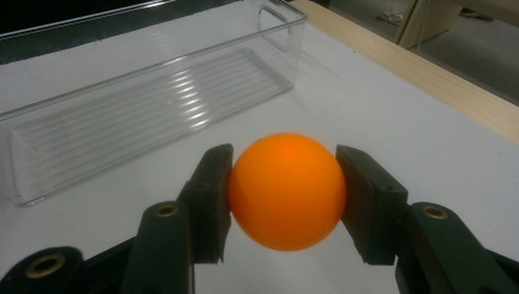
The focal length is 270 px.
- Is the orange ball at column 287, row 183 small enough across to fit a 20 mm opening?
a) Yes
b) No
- b
